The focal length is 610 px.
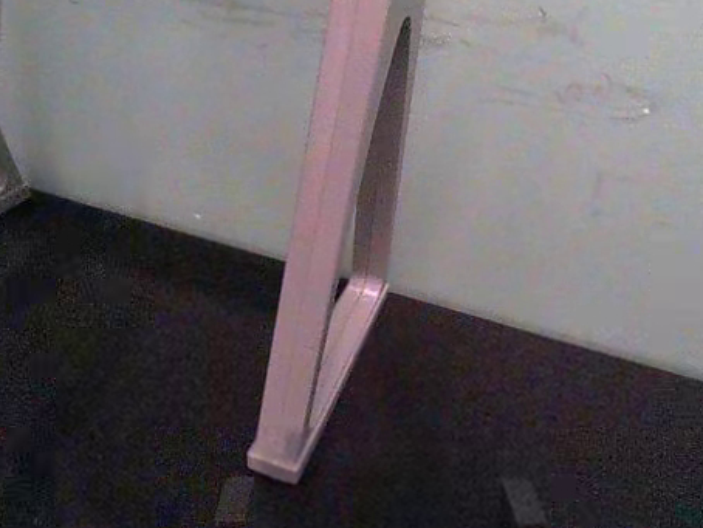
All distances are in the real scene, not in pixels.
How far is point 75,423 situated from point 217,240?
191 mm

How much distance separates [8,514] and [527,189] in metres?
0.31

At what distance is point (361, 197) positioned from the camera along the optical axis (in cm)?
34.1

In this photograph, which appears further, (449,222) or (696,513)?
(449,222)

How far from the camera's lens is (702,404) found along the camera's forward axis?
366 millimetres

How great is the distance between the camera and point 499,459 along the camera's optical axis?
309mm

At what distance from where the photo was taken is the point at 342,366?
0.34 m

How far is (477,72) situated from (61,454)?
0.949ft

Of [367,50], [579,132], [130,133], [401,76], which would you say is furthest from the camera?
[130,133]

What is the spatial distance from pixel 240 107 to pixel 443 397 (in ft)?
0.72

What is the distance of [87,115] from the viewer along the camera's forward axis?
16.87 inches

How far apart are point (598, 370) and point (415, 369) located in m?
0.12

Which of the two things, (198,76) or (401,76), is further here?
(198,76)

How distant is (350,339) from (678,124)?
21.3cm

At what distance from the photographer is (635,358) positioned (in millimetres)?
400

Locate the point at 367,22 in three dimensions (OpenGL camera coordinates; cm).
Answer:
(0.6, 8.2, -21.2)

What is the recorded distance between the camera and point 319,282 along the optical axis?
0.799 feet

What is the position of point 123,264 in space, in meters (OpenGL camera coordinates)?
(-0.151, 0.000, -0.404)

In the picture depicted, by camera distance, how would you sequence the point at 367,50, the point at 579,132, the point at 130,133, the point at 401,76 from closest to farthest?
the point at 367,50, the point at 401,76, the point at 579,132, the point at 130,133

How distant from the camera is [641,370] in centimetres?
38.4

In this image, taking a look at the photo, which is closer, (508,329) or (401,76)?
(401,76)

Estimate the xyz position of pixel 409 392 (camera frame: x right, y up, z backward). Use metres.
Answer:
(0.033, -0.072, -0.339)

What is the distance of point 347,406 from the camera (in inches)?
12.74
